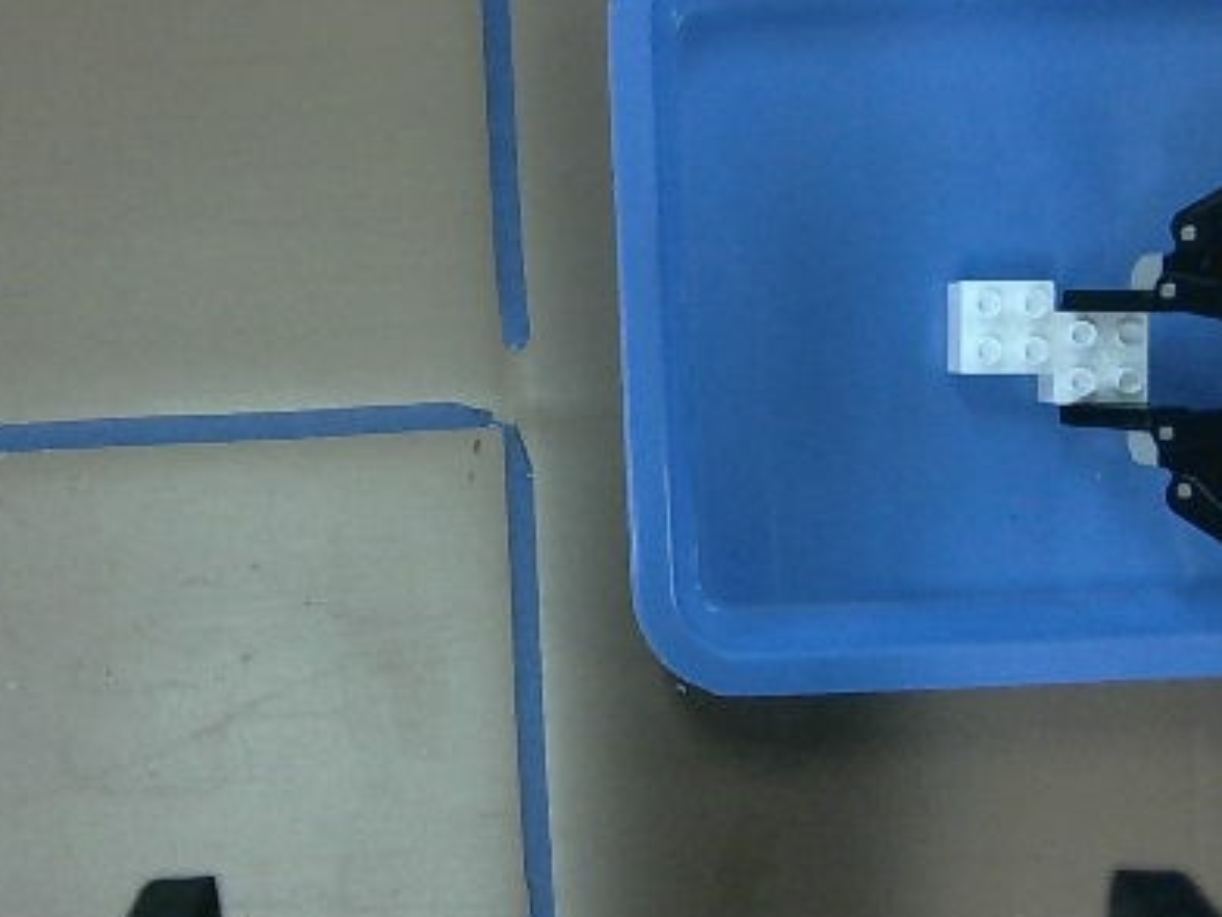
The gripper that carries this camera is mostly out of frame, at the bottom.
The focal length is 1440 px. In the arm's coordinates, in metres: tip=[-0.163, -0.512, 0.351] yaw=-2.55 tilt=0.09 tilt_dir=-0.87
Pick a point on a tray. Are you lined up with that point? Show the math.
Tray: pixel (880, 101)
Going straight down, the gripper lands at: (606, 514)
Gap right in the image ≈ 0.099 m
Gap up in the image ≈ 0.148 m
Image right, in the arm's axes = (cos(yaw), sin(yaw)) = (cos(-2.55), sin(-2.55)) = (-0.830, -0.558)
Image up, in the arm's axes = (-sin(yaw), cos(yaw)) = (0.558, -0.830)
Move = gap right · image right + gap up · image up = 0.099 · (-0.830, -0.558) + 0.148 · (0.558, -0.830) = (0.000, -0.178) m
New position = tip + move = (-0.163, -0.512) + (0.000, -0.178) = (-0.163, -0.690) m
Length of the move = √(0.000² + (-0.178)²) = 0.178 m
Lined up (within 0.02 m)? 0.178 ≥ 0.02, so no
